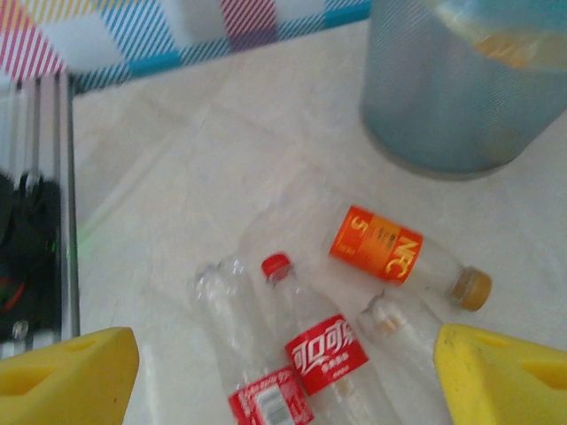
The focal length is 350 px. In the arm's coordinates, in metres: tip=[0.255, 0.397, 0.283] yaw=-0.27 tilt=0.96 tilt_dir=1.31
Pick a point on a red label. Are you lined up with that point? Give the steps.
Red label: at (328, 351)
Going straight down, the gripper lands at: (288, 383)
Gap right in the image ≈ 0.032 m
Gap up in the image ≈ 0.022 m
Image right, in the arm's axes = (cos(yaw), sin(yaw)) = (cos(-0.27), sin(-0.27)) = (0.964, -0.267)
Image up, in the arm's axes = (-sin(yaw), cos(yaw)) = (0.267, 0.964)
Move = gap right * image right + gap up * image up = 0.032 * (0.964, -0.267) + 0.022 * (0.267, 0.964) = (0.037, 0.013) m
New position = tip + move = (0.255, 0.397) + (0.037, 0.013) = (0.292, 0.410) m
Length of the move = sqrt(0.037^2 + 0.013^2) = 0.039 m
Lined up (within 0.02 m)? 0.039 >= 0.02, so no
